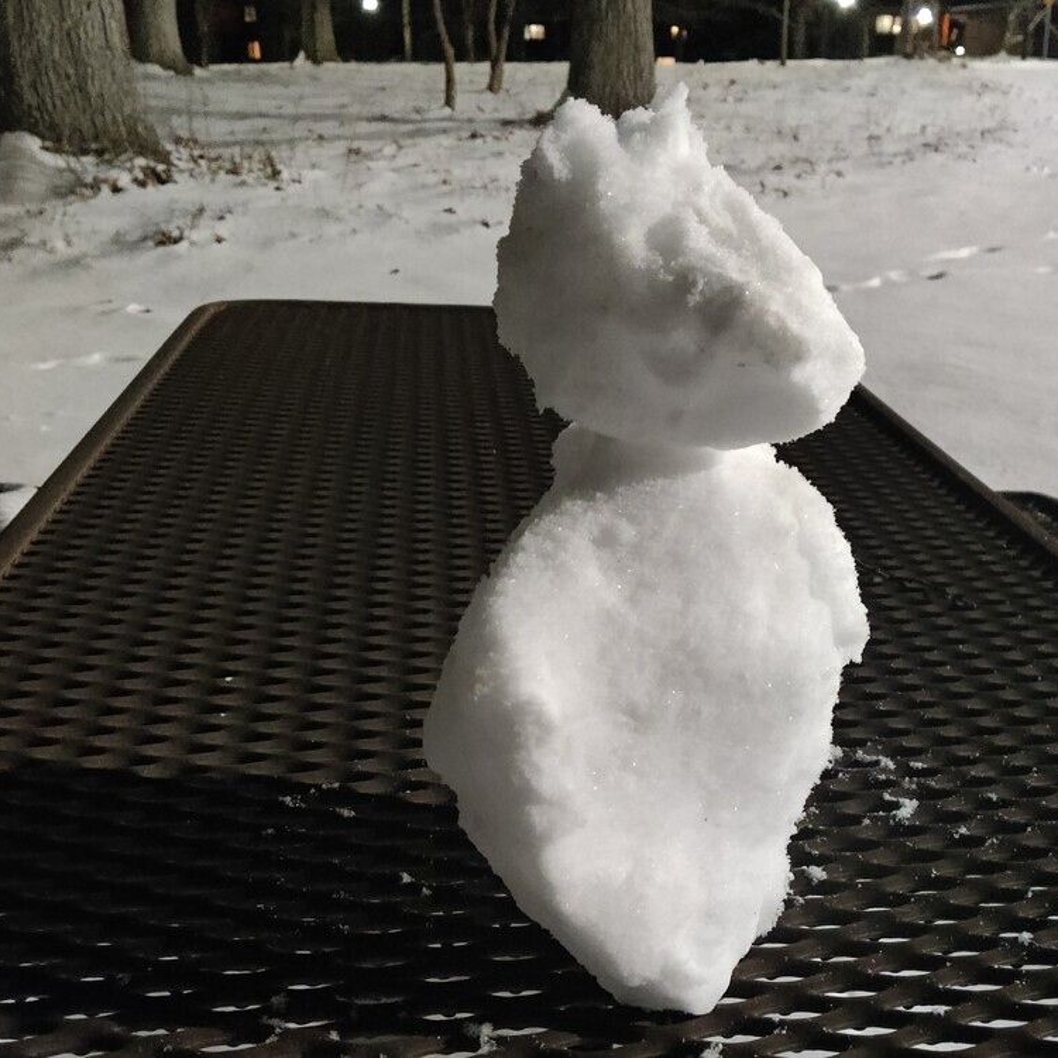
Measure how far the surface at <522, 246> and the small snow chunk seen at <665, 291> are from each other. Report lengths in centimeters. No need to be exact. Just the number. 6
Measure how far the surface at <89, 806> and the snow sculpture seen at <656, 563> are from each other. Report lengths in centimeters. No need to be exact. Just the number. 30
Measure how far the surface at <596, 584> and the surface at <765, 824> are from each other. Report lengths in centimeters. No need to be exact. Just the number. 12
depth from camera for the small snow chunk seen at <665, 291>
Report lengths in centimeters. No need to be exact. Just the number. 54
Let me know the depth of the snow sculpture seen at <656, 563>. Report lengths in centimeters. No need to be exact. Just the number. 56
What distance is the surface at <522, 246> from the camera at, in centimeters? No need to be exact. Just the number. 56
